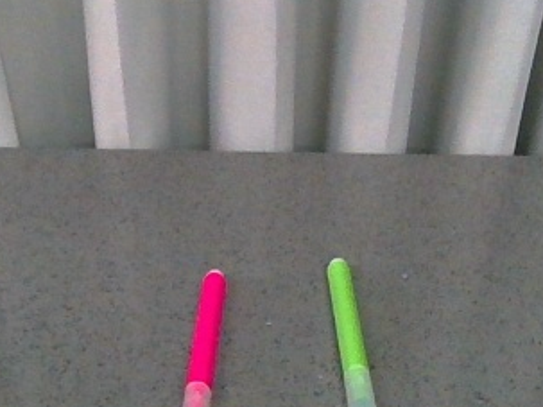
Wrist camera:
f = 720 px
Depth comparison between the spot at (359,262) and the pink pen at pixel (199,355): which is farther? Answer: the spot at (359,262)
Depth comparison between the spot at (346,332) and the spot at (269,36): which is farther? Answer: the spot at (269,36)
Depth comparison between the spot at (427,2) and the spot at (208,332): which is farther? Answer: the spot at (427,2)
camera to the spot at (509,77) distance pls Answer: 24.5 in
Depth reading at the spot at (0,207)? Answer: 22.4 in
